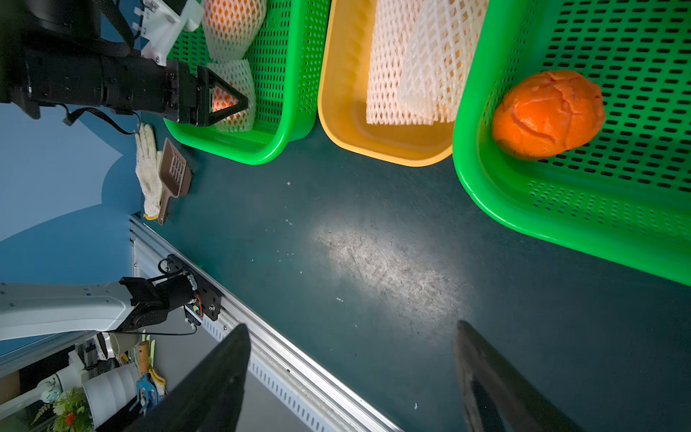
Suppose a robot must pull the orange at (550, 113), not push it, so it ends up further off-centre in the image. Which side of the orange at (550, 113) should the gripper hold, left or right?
right
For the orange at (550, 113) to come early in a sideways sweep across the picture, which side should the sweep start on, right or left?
right
